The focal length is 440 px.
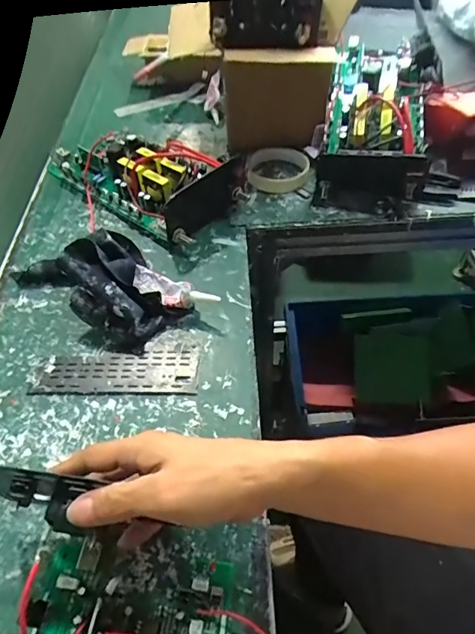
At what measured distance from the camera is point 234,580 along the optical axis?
30.6cm

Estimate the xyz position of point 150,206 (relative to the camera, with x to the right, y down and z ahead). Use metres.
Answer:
(-0.110, -0.140, 0.550)

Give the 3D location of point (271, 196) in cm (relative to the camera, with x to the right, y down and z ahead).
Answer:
(4.5, -16.0, 57.9)

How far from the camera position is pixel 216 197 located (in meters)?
0.546

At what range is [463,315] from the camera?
1.036 meters

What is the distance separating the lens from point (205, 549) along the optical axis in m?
0.318

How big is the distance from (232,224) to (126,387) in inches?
9.81

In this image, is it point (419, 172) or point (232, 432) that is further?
point (419, 172)

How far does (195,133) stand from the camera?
0.686 meters

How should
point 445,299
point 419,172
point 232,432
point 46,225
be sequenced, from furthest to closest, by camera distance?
1. point 445,299
2. point 46,225
3. point 419,172
4. point 232,432

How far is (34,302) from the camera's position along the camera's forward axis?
47.0 cm

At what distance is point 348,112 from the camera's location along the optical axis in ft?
1.940

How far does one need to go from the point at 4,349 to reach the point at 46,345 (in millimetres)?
41

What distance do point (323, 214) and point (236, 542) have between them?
1.278ft

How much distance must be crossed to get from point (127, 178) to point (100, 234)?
144 mm

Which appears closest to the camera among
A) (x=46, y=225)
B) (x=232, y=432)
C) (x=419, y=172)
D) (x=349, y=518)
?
(x=349, y=518)

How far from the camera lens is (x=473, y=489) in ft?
0.973

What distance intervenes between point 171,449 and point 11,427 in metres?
0.192

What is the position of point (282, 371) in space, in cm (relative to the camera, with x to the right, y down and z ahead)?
(12.6, 15.3, 122.7)

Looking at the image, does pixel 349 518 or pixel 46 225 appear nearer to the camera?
pixel 349 518

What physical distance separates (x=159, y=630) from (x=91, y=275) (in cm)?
29.0

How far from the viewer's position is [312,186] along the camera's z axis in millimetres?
581

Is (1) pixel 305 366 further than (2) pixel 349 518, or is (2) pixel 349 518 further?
(1) pixel 305 366
